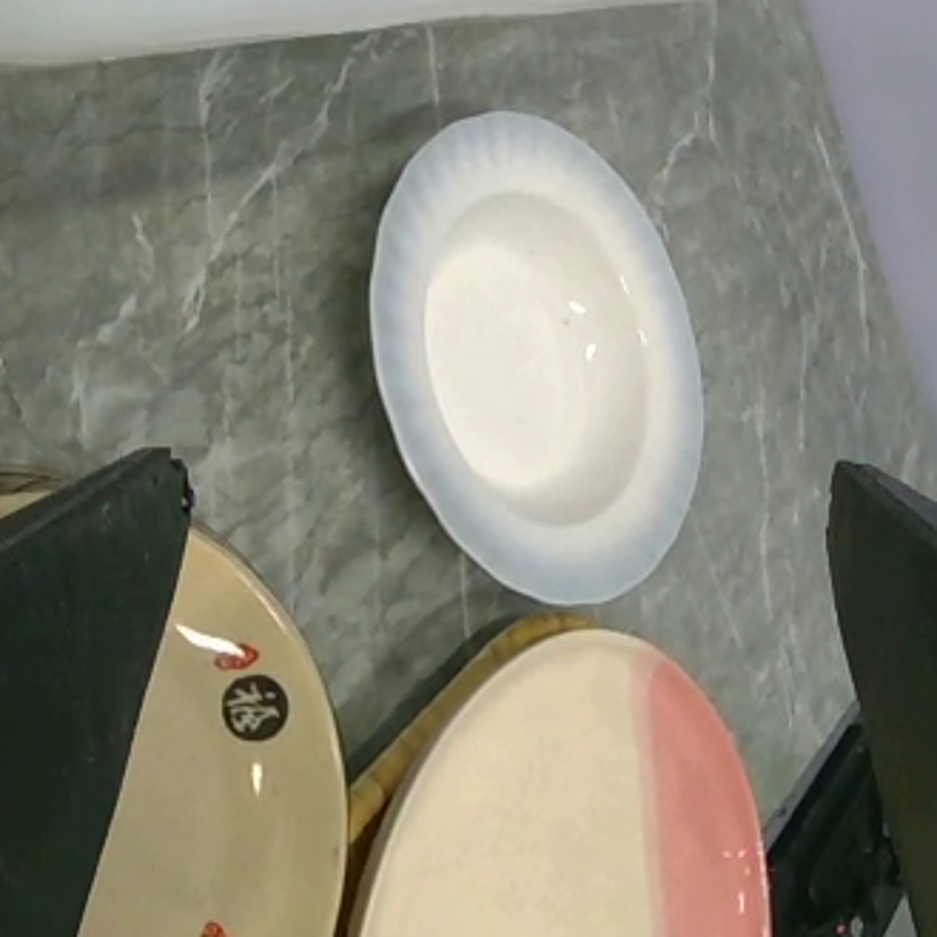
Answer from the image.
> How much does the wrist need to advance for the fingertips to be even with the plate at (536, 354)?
198 mm
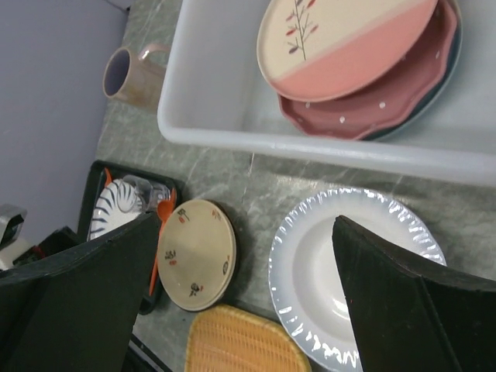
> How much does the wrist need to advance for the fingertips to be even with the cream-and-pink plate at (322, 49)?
256 mm
